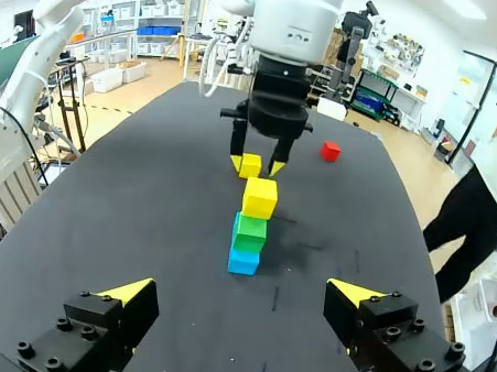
Prompt: If the photo were flipped upside down, which of the green cube at column 248, row 230 or the red cube at column 328, row 151 would end up nearer the bottom edge?
(A) the red cube
(B) the green cube
Response: A

Prompt: Turn this photo 90° to the right: does the red cube at column 328, row 151 end up below or above the green cube at column 248, row 230?
(A) above
(B) below
Response: B

Prompt: In a mirrored, selfie-style preview of this shot, which way from the red cube at column 328, row 151 is the green cube at column 248, row 230: left or right?
(A) left
(B) right
Response: B

Prompt: To touch the yellow cube at column 260, row 192, would the camera have to travel farther than the red cube at column 328, row 151 is from it?
(A) yes
(B) no
Response: B

